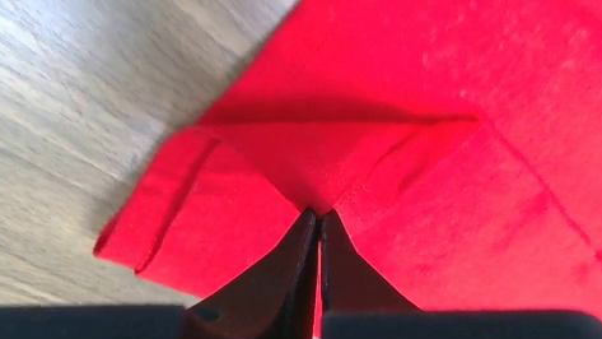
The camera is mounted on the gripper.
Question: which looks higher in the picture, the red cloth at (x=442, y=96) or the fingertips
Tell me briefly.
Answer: In the picture, the red cloth at (x=442, y=96) appears higher than the fingertips.

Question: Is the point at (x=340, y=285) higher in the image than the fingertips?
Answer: No.

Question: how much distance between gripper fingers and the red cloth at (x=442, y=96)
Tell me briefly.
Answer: About 0.066 m from the red cloth at (x=442, y=96).

